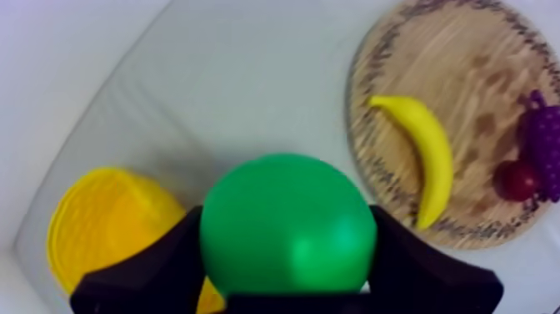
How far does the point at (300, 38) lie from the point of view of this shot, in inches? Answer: 14.7 inches
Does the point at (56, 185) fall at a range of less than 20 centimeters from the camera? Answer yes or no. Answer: no
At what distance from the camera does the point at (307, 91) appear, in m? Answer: 0.374 meters
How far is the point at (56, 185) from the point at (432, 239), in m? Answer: 0.561 meters
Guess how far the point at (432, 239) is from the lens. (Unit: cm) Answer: 34.7 centimeters
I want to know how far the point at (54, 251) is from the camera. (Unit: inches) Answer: 11.5 inches
